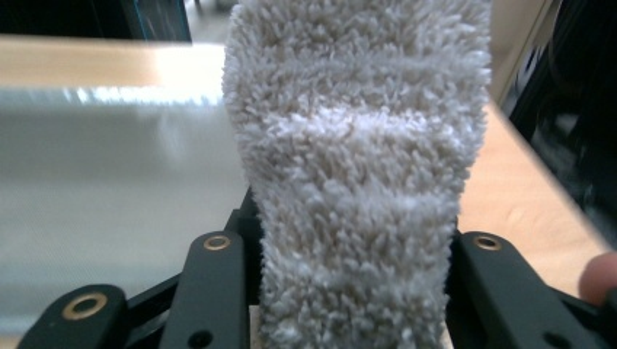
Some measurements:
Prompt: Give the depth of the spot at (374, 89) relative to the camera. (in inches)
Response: 2.7 inches

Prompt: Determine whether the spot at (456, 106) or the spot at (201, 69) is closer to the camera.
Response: the spot at (456, 106)

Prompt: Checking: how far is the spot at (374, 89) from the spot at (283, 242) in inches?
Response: 1.5 inches

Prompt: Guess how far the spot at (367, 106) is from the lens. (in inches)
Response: 2.7 inches

